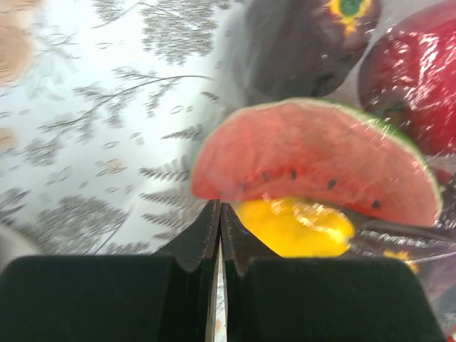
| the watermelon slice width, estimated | 55 millimeters |
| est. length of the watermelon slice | 123 millimeters |
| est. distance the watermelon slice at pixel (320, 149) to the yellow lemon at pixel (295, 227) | 48 millimeters |
